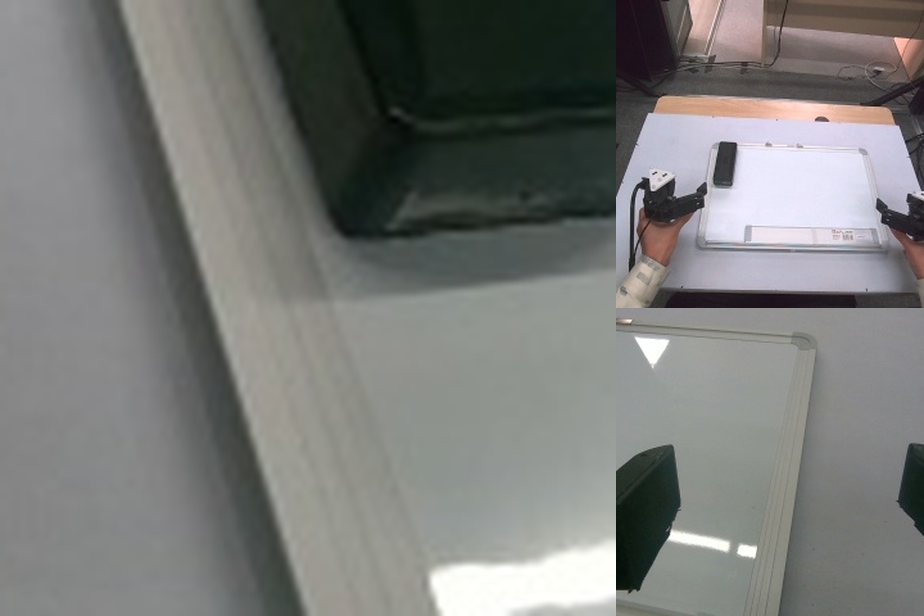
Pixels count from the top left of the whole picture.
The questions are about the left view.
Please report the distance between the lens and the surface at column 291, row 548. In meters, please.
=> 0.174 meters
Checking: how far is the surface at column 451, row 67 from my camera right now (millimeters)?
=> 184 millimeters
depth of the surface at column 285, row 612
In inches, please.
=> 7.0 inches
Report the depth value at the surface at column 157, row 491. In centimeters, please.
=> 18.4 centimeters
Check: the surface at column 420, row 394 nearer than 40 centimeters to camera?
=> yep
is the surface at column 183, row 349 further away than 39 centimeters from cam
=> nope
